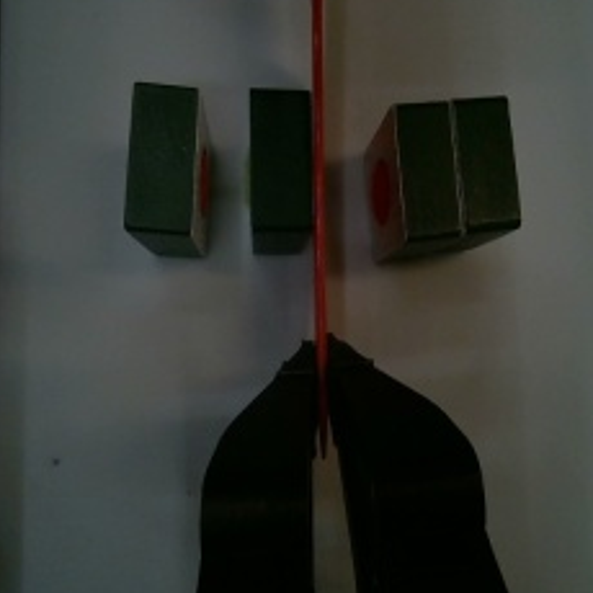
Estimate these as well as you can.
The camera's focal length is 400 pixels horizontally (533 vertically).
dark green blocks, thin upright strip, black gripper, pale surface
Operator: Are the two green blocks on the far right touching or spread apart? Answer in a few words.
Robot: Touching, side by side
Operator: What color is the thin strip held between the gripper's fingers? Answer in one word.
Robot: Red
Operator: Checking: how far is the spot at pixel <45, 568> from my camera right now? Answer in centimetres.
Robot: Estimated at 14.7 cm.
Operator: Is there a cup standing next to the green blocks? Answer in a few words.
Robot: No, there's no cup.
